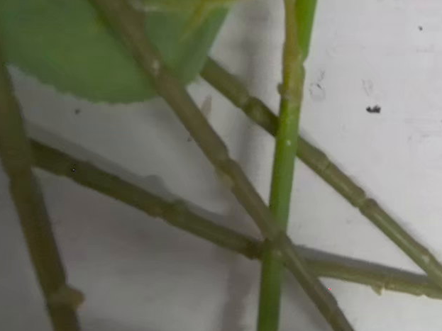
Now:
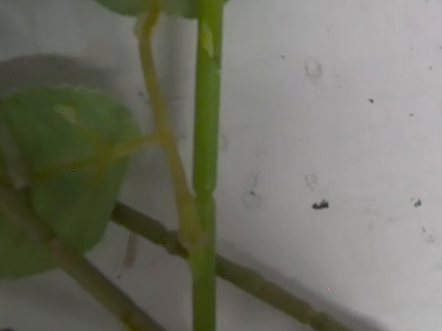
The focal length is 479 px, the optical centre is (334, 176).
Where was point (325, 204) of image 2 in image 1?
[377, 109]
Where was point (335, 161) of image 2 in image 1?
[388, 74]
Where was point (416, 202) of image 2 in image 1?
out of view
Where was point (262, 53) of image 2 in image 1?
out of view
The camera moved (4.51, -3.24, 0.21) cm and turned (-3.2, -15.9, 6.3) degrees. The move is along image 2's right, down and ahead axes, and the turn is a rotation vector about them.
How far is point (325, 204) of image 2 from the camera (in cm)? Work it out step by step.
Same point in image 1: (377, 109)
Lens distortion: small, but non-square pixels can throw off triangulation
Estimated depth ≈ 11.6 cm
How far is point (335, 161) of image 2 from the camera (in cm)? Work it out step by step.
Same point in image 1: (388, 74)
Lens distortion: small, but non-square pixels can throw off triangulation
Estimated depth ≈ 11.6 cm
